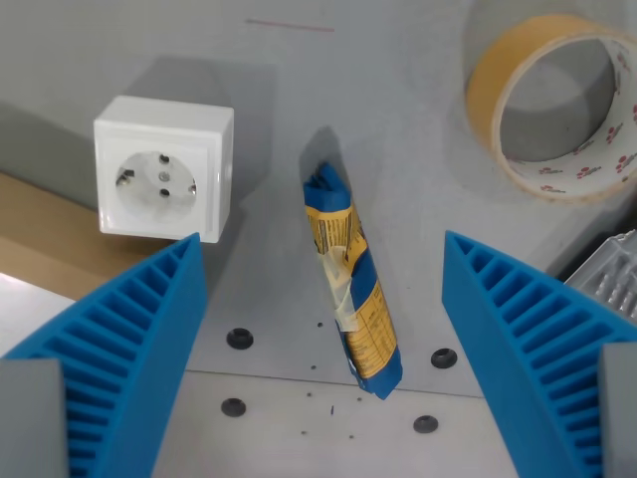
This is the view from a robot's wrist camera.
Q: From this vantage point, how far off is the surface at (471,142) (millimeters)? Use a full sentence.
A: The surface at (471,142) lies at roughly 340 mm from the camera.
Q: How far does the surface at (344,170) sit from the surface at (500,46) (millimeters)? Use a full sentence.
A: The estimated distance from the surface at (344,170) to the surface at (500,46) is 104 mm.
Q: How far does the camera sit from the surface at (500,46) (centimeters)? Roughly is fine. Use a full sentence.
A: In this image, the depth of the surface at (500,46) is roughly 31 cm.
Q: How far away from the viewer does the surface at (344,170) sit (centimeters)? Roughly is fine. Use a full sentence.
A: The surface at (344,170) is at a depth of 35 cm.
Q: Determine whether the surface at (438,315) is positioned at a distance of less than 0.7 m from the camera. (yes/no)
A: Yes.
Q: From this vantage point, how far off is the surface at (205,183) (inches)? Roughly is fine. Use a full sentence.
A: The surface at (205,183) has a depth from the camera of 12 in.
